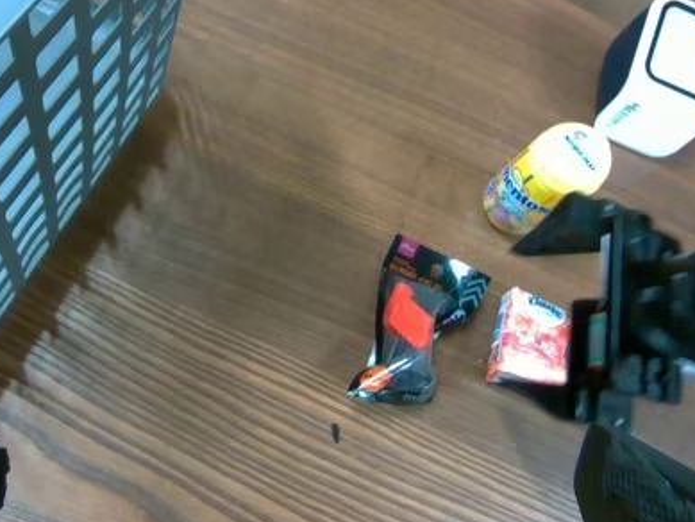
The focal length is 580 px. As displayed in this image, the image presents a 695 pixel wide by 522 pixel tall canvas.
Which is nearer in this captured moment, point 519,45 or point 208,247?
point 208,247

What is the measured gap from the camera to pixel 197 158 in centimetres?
45.1

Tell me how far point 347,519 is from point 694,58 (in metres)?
0.515

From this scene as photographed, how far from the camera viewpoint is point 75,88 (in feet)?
0.799

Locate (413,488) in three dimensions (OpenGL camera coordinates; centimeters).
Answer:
(4.4, -15.8, -40.9)

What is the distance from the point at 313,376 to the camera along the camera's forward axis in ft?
1.364

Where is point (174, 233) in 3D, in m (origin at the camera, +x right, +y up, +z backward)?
(-0.130, 0.021, -0.421)

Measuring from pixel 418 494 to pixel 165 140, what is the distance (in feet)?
1.064

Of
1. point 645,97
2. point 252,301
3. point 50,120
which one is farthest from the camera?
point 645,97

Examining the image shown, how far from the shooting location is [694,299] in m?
0.304

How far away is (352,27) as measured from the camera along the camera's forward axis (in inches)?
21.93

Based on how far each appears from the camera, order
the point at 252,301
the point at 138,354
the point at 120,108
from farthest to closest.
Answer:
1. the point at 252,301
2. the point at 138,354
3. the point at 120,108

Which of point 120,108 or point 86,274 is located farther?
point 86,274

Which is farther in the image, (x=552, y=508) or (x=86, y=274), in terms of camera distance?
(x=552, y=508)

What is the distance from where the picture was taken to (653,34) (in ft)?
1.847

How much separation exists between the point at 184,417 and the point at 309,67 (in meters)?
0.324

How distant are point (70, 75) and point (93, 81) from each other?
0.098 feet

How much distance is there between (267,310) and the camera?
0.423m

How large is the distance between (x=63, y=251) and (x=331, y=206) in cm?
20.7

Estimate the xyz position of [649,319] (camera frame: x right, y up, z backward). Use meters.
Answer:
(0.159, -0.031, -0.325)

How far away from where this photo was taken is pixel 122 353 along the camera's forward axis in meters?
0.379

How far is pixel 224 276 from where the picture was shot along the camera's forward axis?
0.422 meters

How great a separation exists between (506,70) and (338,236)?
273mm
